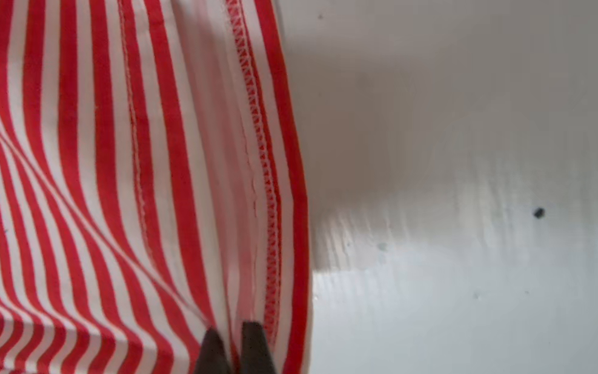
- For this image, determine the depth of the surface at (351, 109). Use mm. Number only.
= 127
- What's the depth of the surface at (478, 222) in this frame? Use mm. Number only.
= 134
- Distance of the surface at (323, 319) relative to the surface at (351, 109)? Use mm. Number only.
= 71
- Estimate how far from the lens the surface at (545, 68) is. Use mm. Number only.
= 116
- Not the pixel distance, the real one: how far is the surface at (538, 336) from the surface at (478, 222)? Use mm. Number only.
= 38
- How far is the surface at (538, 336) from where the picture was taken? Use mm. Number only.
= 144
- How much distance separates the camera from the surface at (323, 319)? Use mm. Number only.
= 154
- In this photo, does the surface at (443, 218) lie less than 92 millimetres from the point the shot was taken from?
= No.
